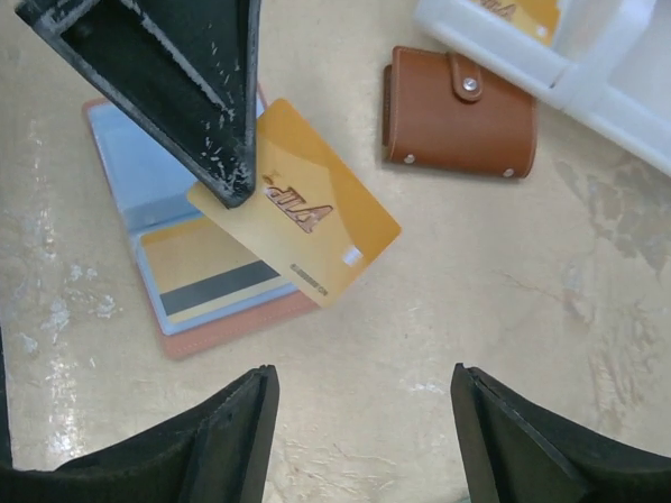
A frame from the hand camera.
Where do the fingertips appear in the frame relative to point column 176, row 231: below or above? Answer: below
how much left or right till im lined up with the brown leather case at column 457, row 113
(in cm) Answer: right 6.2 centimetres
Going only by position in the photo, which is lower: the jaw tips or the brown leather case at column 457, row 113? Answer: the jaw tips
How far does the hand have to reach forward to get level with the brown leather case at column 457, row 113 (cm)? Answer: 22.4 centimetres
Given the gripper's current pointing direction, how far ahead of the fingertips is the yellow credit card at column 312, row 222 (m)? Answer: 0.084 metres
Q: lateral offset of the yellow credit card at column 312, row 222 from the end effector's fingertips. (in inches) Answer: left 0.9 inches
